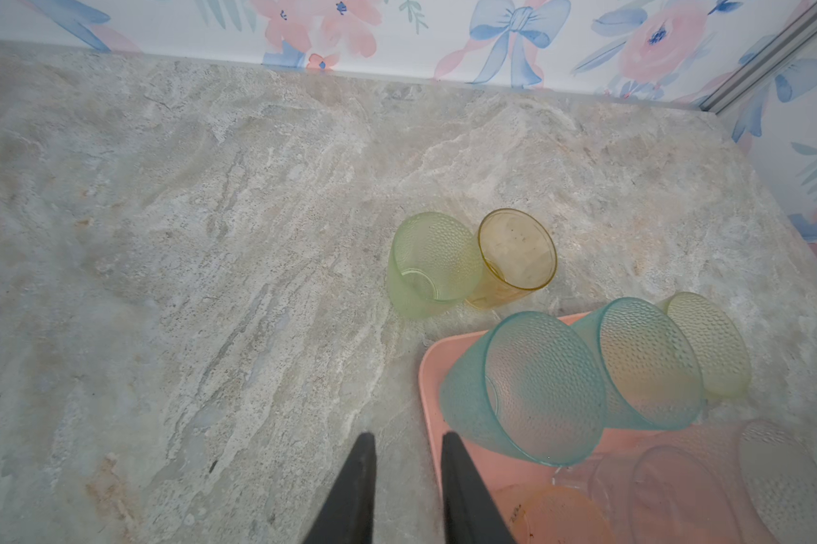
<question>Up or down in the image: which way must the frosted dimpled plastic tumbler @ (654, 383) move to reach the salmon-pink tray @ (503, 470)?</question>
<answer>down</answer>
<question>which direction does the frosted dimpled plastic tumbler need to be dragged to reach the salmon-pink tray @ (503, 470), right or left?</question>
<answer>left</answer>
